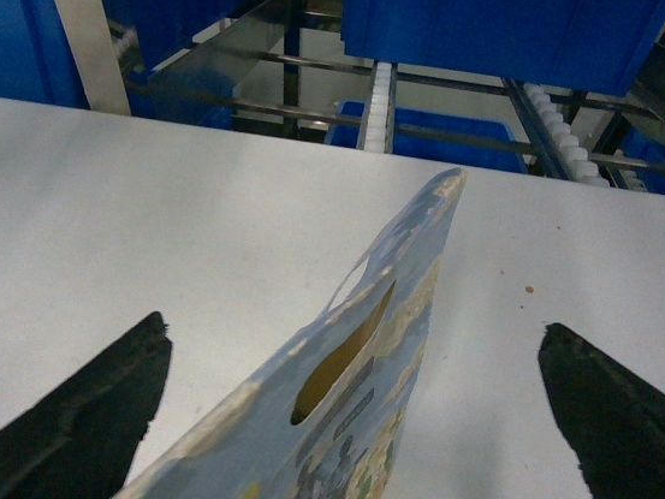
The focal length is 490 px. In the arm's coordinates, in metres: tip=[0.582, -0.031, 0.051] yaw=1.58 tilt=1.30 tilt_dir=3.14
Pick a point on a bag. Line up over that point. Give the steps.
Bag: at (363, 403)
Going straight down, the gripper lands at: (344, 392)
Gap right in the picture ≈ 0.008 m
Gap up in the picture ≈ 0.008 m (measured parallel to the ground, though from here the point appears below the landing spot)
Picture right, in the arm's axes = (cos(yaw), sin(yaw)) = (cos(1.58), sin(1.58)) = (-0.009, 1.000)
Picture up, in the arm's axes = (-sin(yaw), cos(yaw)) = (-1.000, -0.009)
Move = gap right × picture right + gap up × picture up = 0.008 × (-0.009, 1.000) + 0.008 × (-1.000, -0.009) = (-0.008, 0.008) m
Goal = tip + move = (0.582, -0.031) + (-0.008, 0.008) = (0.574, -0.023) m
Distance to move = √((-0.008)² + 0.008²) = 0.011 m
Lined up already (within 0.02 m)? 0.011 < 0.02, so yes
